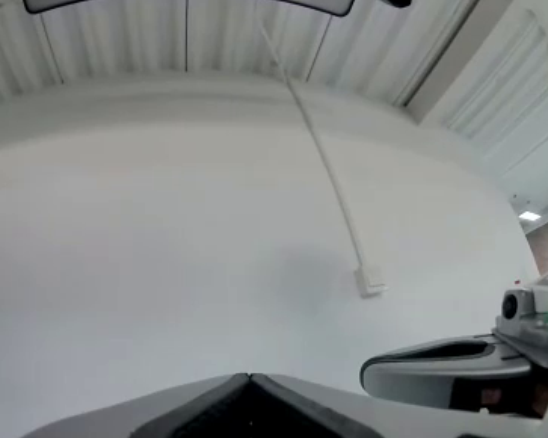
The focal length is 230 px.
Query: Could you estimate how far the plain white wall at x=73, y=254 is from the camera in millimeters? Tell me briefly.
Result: The range from the camera to the plain white wall at x=73, y=254 is 451 millimeters.
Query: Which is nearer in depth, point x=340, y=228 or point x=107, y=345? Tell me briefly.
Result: Of point x=340, y=228 and point x=107, y=345, the one in front from the camera's view is point x=107, y=345.
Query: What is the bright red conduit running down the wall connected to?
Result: The conduit is white rather than red, and it runs down to a small white box on the wall.
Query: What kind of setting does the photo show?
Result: It shows an indoor space with a ribbed, corrugated-looking ceiling.
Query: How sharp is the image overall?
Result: Somewhat soft and blurry
